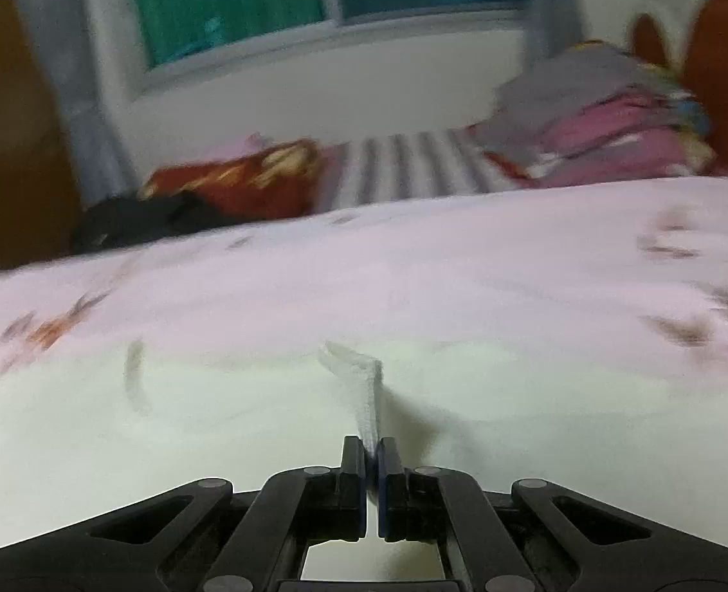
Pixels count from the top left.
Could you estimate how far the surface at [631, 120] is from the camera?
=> I'd say 1.063 m.
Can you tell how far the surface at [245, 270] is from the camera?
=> 0.420 m or so.
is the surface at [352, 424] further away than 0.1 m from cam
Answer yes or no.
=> Yes.
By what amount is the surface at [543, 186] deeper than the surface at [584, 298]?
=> The surface at [543, 186] sits 0.845 m further back.
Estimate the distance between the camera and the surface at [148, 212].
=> Estimated at 1.084 m.
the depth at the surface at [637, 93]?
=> The depth is 1.062 m.
